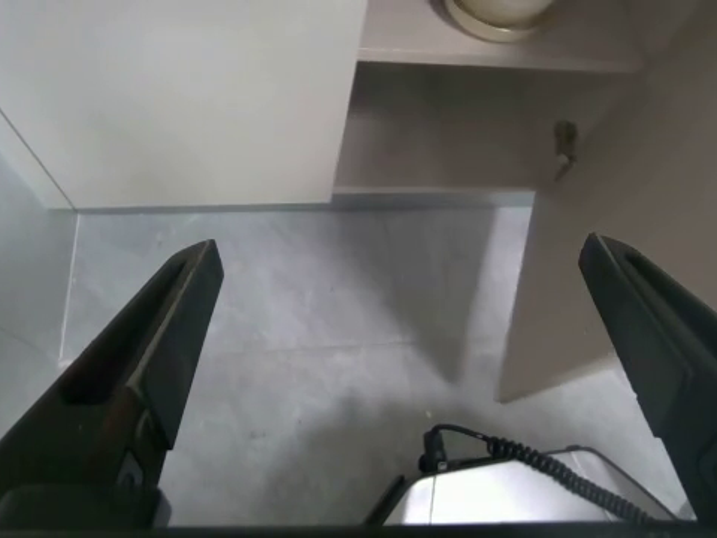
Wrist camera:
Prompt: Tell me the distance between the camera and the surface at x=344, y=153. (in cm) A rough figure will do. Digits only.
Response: 82

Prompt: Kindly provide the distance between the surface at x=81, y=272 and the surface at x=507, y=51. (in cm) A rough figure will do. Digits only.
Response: 73

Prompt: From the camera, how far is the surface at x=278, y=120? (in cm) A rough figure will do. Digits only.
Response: 62

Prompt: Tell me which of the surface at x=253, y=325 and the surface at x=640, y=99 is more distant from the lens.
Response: surface at x=253, y=325

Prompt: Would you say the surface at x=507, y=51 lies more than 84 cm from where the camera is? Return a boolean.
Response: false

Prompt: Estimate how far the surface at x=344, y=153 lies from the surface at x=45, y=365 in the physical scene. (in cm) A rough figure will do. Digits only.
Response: 57

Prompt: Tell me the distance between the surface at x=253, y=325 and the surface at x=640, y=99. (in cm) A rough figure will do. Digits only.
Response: 66

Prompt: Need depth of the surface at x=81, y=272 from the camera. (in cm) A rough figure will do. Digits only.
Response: 80

